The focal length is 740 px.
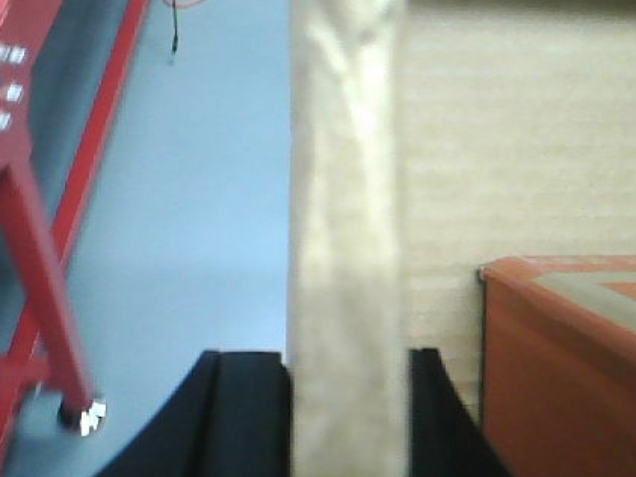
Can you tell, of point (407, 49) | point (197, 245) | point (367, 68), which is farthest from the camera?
point (197, 245)

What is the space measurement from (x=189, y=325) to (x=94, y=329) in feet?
0.44

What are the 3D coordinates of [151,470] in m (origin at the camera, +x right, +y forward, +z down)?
(-0.018, 0.083, 0.025)

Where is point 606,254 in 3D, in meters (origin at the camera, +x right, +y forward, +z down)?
(0.100, 0.265, 0.005)

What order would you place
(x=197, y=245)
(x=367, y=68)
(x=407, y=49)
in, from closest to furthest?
(x=367, y=68), (x=407, y=49), (x=197, y=245)

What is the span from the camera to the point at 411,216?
0.26m

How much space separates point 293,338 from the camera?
88 mm

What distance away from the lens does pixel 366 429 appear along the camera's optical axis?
85 mm

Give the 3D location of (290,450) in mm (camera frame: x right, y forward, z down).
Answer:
(-3, 89, 24)

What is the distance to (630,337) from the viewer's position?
20.9 centimetres

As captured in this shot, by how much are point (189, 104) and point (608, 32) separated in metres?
0.98

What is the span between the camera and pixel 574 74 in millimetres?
260

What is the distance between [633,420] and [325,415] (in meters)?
0.15

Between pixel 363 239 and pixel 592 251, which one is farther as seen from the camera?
pixel 592 251

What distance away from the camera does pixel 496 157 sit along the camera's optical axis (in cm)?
26.2

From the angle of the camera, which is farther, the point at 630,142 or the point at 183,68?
the point at 183,68

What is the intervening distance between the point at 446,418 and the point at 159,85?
3.774 ft

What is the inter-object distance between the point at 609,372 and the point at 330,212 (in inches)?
6.14

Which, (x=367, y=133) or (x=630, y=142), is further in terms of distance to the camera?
(x=630, y=142)

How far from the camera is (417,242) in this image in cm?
26.2

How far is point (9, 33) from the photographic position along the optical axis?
734 mm

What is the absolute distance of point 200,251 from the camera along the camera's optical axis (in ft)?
3.63

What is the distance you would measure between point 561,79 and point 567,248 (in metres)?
0.06
